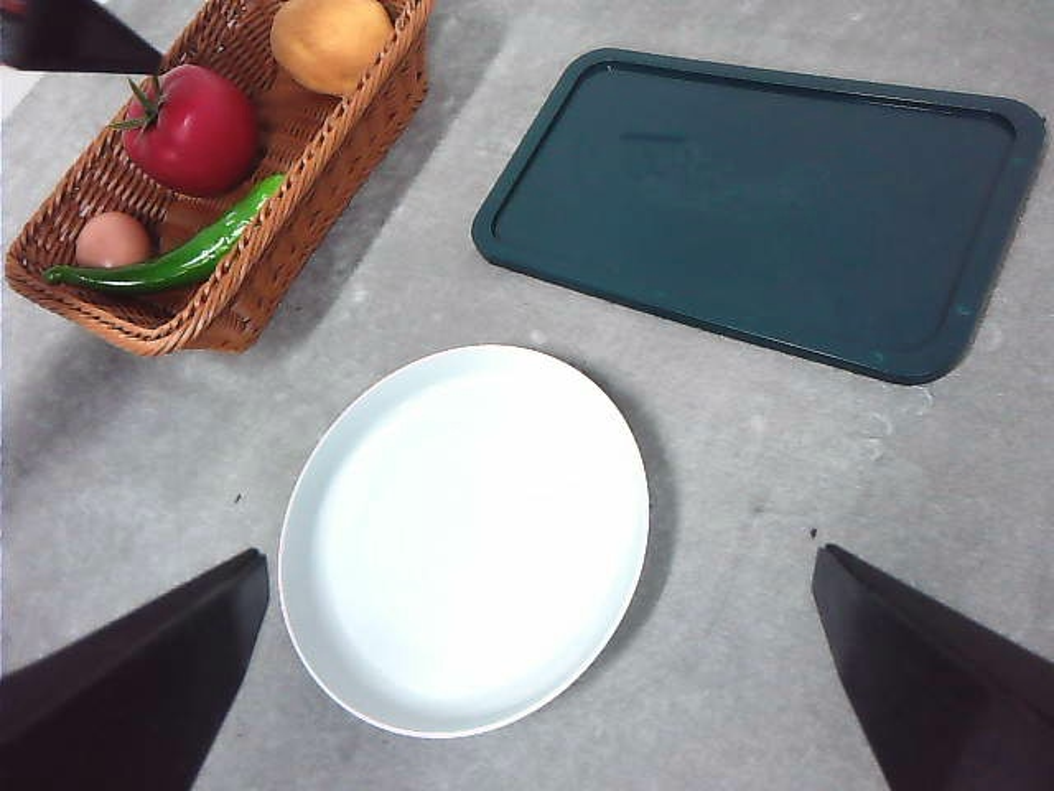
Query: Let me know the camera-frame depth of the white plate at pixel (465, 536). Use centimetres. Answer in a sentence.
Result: The distance from the camera to the white plate at pixel (465, 536) is 35.7 cm.
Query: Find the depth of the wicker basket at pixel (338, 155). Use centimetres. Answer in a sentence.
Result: The camera sees the wicker basket at pixel (338, 155) at a depth of 45.4 cm.
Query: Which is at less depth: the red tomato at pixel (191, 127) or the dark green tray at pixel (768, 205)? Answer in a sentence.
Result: Of the red tomato at pixel (191, 127) and the dark green tray at pixel (768, 205), the one in front from the camera's view is the dark green tray.
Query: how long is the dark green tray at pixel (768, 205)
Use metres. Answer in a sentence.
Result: Measured along its longest side, the dark green tray at pixel (768, 205) is about 0.268 m.
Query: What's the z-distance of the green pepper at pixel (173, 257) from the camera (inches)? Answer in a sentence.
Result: The green pepper at pixel (173, 257) lies at roughly 17.9 in from the camera.
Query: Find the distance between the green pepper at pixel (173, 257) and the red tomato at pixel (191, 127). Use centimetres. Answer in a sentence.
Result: The distance separating the green pepper at pixel (173, 257) and the red tomato at pixel (191, 127) is roughly 8.8 cm.
